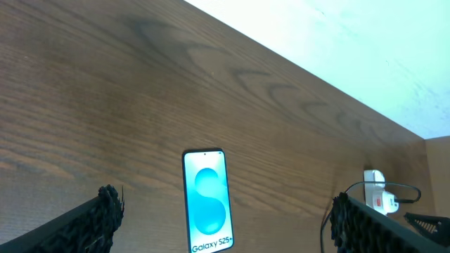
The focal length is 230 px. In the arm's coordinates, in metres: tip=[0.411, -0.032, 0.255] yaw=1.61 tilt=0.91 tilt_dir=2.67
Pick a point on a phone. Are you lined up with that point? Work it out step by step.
Phone: at (207, 195)
Going straight down, the gripper lands at: (123, 199)
Offset right in the image: about 0.122 m
Offset up in the image: about 0.007 m
Image right, in the arm's axes = (cos(yaw), sin(yaw)) = (cos(1.61), sin(1.61)) = (-0.039, 0.999)
Image up, in the arm's axes = (-sin(yaw), cos(yaw)) = (-0.999, -0.039)
Move = offset right * image right + offset up * image up = 0.122 * (-0.039, 0.999) + 0.007 * (-0.999, -0.039) = (-0.012, 0.122) m
Target = tip + move = (0.411, -0.032) + (-0.012, 0.122) = (0.399, 0.090) m
Distance to move = sqrt((-0.012)^2 + 0.122^2) = 0.123 m
Lined up (within 0.02 m)? 0.123 >= 0.02, so no
